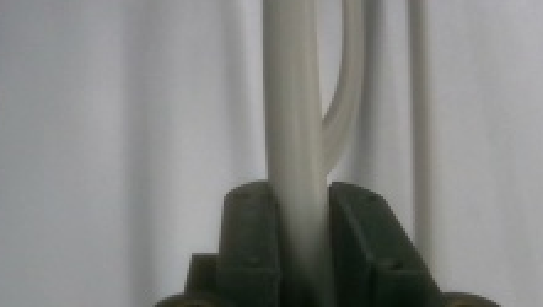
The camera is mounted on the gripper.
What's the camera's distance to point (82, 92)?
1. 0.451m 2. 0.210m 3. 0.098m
2. 0.210m
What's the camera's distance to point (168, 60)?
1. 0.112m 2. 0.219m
2. 0.219m
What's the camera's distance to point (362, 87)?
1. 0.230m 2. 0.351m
1. 0.230m
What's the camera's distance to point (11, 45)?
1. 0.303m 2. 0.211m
2. 0.211m
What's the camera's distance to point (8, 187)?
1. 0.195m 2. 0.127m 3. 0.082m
1. 0.195m
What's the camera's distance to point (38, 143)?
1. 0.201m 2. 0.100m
1. 0.201m
